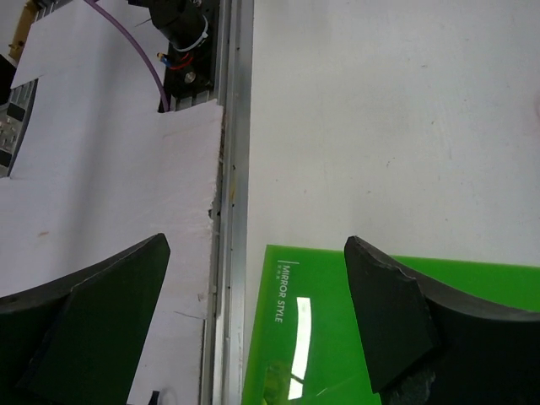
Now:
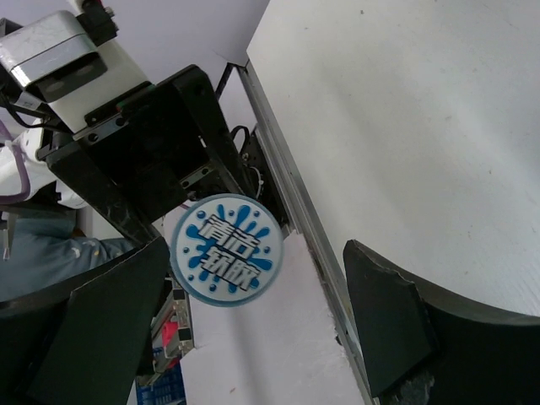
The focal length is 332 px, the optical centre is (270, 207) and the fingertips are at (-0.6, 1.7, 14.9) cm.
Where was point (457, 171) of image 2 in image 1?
[406, 112]
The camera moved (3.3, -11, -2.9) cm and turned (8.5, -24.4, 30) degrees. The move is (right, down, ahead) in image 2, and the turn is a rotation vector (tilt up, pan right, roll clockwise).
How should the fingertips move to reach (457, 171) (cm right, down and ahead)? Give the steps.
In image 1: (406, 112)
Lens distortion: small
Corrected for the turn = (406, 112) rotated by (-8.5, 24.4, -30) degrees = (519, 36)
Parallax in y = 36 - 171 = -135 px
Pixels from centre = 36 - 207 = -171 px
Depth = (focal length * move down - pixels from centre * move ahead) / parallax = (332 * (-11) - (-171) * (-2.9)) / (-135) = (-3652 - 495.9) / (-135) = -4147.9 / (-135) = 30.7 cm
Right of the camera ~ 17.5 cm
Down from the camera ~ -3.4 cm
Offset = (right, down, depth) - fingertips = (17.5, -3.4, 30.7) - (-0.6, 1.7, 14.9) = (18.1, -5.1, 15.8) cm
Between the fingers? no
